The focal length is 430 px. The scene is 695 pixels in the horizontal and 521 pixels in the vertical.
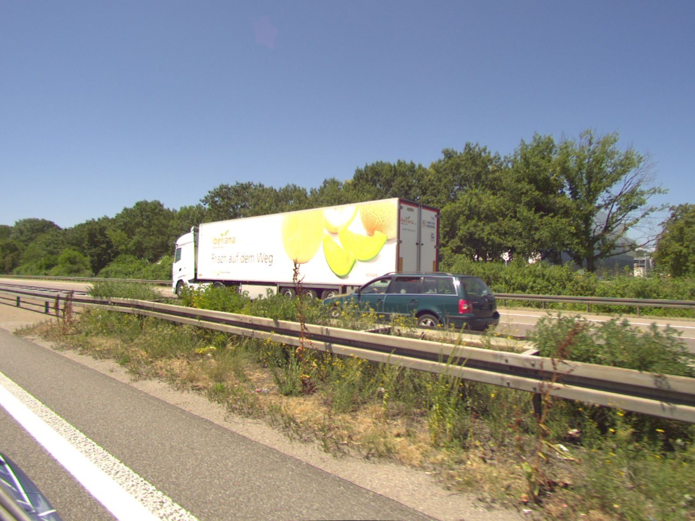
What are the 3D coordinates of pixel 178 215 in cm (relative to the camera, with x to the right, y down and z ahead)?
(-3020, -786, 7816)

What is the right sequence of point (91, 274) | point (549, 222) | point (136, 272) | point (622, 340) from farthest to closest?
1. point (91, 274)
2. point (136, 272)
3. point (549, 222)
4. point (622, 340)

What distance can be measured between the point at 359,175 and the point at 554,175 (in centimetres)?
2032

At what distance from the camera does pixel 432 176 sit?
157 ft

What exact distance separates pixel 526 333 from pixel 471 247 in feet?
21.2

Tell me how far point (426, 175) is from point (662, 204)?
19.6m

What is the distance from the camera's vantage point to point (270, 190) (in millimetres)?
63264

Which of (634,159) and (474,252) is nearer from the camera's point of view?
(474,252)

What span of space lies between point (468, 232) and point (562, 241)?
23.8 metres

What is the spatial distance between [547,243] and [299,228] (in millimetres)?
25718

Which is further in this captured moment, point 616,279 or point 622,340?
point 616,279

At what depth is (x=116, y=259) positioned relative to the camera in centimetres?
7431

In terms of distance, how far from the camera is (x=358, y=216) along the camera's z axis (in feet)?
51.4

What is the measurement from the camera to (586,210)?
36.9 m

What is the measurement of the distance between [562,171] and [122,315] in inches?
1352

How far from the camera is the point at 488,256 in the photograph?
14864mm

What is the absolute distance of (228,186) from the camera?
224 feet

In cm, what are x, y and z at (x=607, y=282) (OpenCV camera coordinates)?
(1434, 119, 2357)

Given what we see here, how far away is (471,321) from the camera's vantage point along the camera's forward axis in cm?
831

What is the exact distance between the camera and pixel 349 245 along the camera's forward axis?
15.9 meters

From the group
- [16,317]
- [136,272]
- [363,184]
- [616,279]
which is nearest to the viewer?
[16,317]

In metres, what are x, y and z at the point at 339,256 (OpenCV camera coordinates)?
(-0.31, -0.13, 16.20)

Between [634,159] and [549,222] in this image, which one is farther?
[634,159]
